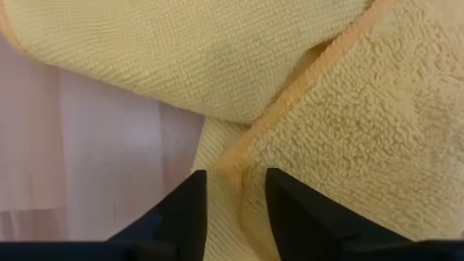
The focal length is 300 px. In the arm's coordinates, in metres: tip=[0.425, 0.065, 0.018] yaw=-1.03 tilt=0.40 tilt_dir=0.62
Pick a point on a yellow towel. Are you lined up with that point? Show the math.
Yellow towel: at (201, 34)
Spot straight below the gripper: (234, 181)
Offset right in the picture ≈ -0.011 m
Offset up in the picture ≈ 0.055 m
Picture right, in the arm's axes = (cos(yaw), sin(yaw)) = (cos(-1.03), sin(-1.03)) = (0.515, -0.857)
Picture up, in the arm's axes = (-sin(yaw), cos(yaw)) = (0.857, 0.515)
Move = offset right · picture right + offset up · picture up = -0.011 · (0.515, -0.857) + 0.055 · (0.857, 0.515) = (0.041, 0.038) m
New position = tip + move = (0.425, 0.065) + (0.041, 0.038) = (0.466, 0.103) m
Length of the move = √(0.041² + 0.038²) = 0.056 m
Lined up (within 0.02 m)? 0.056 ≥ 0.02, so no
